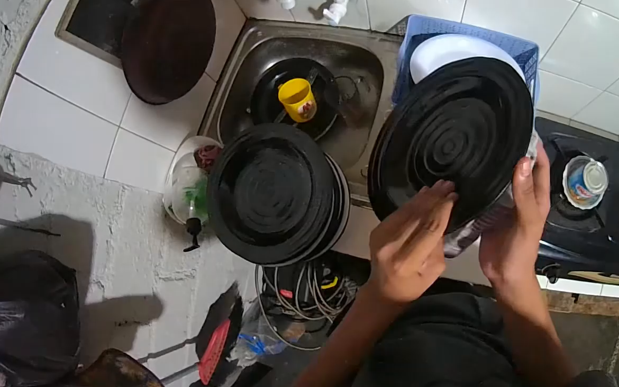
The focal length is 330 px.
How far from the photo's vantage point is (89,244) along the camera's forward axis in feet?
1.782

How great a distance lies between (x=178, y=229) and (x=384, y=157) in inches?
24.99

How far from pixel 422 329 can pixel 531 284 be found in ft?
0.721

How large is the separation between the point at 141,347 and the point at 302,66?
86.1 cm

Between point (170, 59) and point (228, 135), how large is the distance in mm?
367

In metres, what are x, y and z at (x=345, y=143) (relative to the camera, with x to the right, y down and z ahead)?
(0.092, -0.131, 0.841)

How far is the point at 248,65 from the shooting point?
0.830 metres

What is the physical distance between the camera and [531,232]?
0.780ft

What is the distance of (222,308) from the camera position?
1.078 metres

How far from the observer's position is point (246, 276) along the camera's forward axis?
4.165 feet

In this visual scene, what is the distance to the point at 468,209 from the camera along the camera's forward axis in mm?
316

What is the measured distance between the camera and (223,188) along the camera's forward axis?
22.88 inches

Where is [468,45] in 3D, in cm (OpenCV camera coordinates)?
(30.3, -29.0, 53.5)

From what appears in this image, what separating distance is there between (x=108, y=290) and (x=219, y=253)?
1.582 feet

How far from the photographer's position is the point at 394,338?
42.8 cm

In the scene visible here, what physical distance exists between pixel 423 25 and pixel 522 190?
505mm

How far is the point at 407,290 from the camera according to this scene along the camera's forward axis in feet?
1.002

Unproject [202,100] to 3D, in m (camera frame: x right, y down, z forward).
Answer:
(-0.277, -0.225, 0.769)
